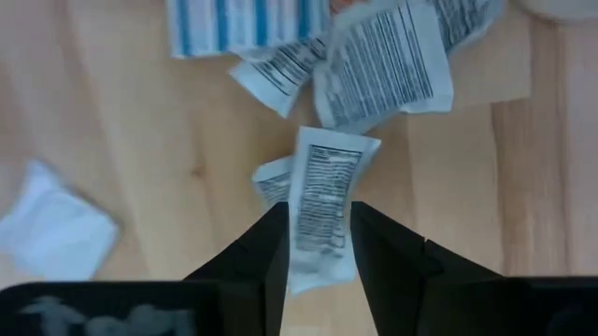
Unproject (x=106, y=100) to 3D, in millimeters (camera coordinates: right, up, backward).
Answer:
(-88, 30, -138)

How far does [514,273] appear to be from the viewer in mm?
124

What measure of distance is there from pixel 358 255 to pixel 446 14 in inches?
3.46

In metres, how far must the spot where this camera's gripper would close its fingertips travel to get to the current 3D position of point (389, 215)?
0.033

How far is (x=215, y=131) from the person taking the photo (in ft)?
0.435

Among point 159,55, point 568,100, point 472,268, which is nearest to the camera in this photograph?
point 472,268

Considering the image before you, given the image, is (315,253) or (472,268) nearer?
(472,268)

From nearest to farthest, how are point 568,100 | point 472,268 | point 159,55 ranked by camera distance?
1. point 472,268
2. point 568,100
3. point 159,55

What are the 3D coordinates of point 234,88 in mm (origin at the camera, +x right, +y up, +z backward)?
(-27, 33, -126)

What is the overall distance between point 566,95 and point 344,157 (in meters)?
0.081

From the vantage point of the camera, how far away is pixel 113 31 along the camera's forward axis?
130 mm

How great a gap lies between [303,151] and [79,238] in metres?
0.128

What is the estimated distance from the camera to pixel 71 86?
0.459 feet

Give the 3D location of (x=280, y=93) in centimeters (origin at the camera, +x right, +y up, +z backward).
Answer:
(-0.7, 2.8, -11.7)

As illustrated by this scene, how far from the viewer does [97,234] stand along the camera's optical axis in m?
0.154

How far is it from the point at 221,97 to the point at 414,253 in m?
0.097

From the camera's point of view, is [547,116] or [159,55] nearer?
[547,116]

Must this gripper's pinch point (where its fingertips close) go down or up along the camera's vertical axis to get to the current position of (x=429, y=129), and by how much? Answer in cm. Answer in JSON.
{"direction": "up", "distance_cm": 3.3}

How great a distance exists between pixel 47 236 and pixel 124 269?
0.149 feet

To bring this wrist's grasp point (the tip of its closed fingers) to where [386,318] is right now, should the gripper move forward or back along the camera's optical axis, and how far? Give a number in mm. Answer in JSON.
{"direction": "back", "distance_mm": 31}

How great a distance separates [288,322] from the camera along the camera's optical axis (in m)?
0.148

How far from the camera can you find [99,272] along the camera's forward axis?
162 mm

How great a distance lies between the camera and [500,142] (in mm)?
114

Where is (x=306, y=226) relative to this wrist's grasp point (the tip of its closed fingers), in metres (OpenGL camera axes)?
(-0.007, -0.007, -0.020)

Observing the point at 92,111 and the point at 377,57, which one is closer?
the point at 377,57

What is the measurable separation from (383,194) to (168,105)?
0.329ft

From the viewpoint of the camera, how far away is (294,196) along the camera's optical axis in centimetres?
12.7
